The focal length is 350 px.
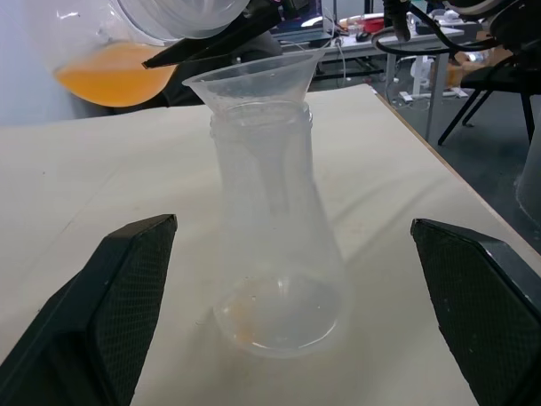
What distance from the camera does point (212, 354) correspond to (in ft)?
0.655

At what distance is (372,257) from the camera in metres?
0.258

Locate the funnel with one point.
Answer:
(251, 80)

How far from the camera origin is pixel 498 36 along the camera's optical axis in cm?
29.3

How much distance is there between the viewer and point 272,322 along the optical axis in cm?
21.3

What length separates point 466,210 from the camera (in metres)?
0.300

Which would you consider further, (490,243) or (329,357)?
(329,357)

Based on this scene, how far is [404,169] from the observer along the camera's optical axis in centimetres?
38.2

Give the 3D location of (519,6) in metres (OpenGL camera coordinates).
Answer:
(0.191, 0.151, -0.267)

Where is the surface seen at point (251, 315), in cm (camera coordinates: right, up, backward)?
(-1.2, -7.2, -22.0)

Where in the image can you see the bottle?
[275,250]

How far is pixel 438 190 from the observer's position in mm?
334

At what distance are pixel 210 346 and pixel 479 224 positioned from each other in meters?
0.229

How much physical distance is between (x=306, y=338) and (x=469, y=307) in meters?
0.141

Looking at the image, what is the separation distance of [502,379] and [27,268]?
350mm

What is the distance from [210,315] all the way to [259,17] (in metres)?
0.174

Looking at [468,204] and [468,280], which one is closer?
[468,280]

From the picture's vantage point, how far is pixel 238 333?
0.210m

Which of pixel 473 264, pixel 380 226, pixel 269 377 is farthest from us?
pixel 380 226
